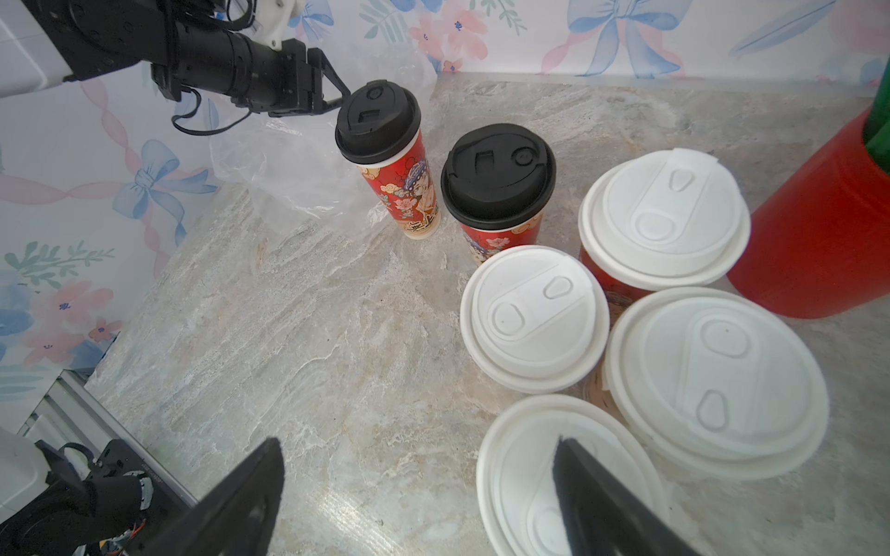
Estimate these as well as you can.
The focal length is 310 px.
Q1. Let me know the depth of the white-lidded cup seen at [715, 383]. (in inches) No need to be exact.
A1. Around 6 in.

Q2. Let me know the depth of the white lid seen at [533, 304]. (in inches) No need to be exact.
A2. Around 7 in.

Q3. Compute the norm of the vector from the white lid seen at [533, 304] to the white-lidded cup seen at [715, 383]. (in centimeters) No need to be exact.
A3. Around 9 cm.

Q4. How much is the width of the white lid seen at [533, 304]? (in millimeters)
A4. Around 88 mm.

